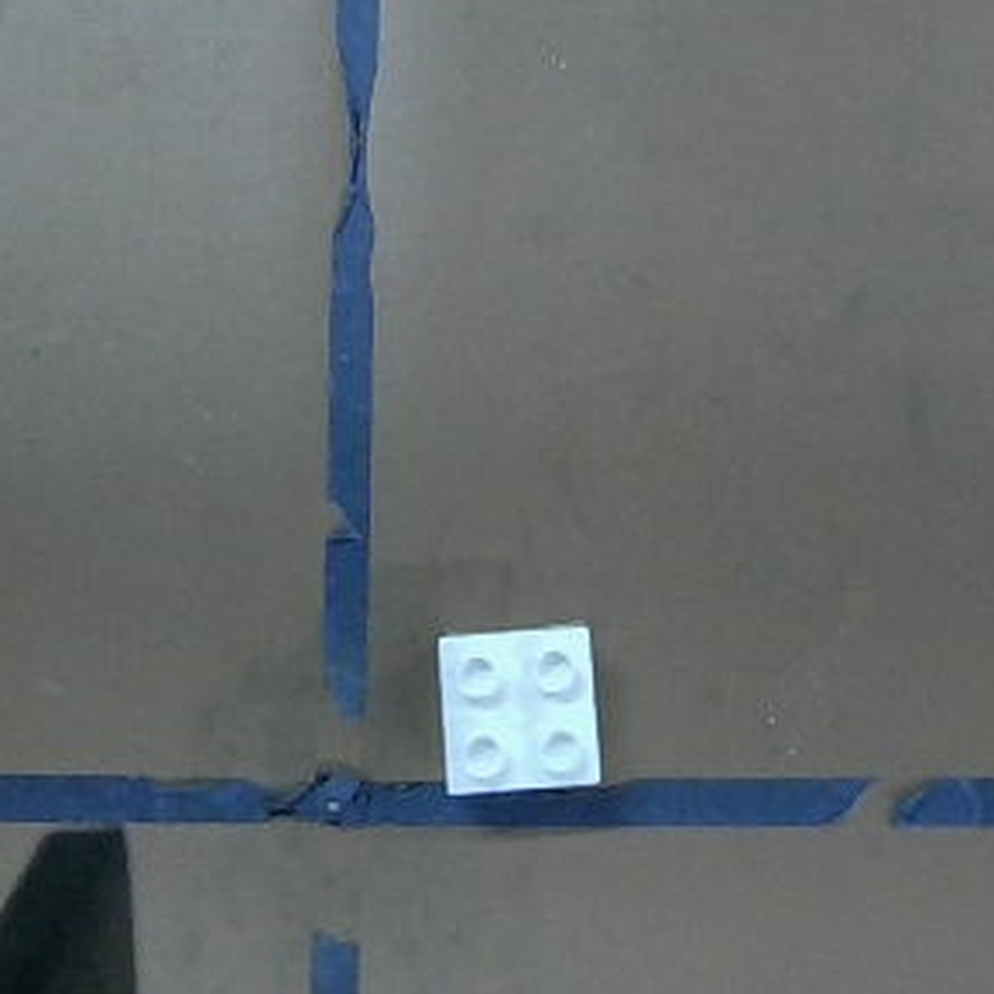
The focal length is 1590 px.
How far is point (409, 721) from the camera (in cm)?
34.9
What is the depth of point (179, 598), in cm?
35.6
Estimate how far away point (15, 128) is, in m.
0.38
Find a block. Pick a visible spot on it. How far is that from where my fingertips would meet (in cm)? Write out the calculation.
Where the fingertips would meet: pixel (607, 862), depth ≈ 16.0 cm
Block: pixel (519, 690), depth ≈ 32.9 cm
Ahead = object depth - fingertip depth = 32.9 - 16.0 = 16.9 cm
Right of the fingertips ≈ -0.6 cm
Down from the fingertips ≈ 2.5 cm
Straight-line distance = √(ahead² + right² + down²) = √(16.9² + (-0.6)² + 2.5²) = 17.1 cm
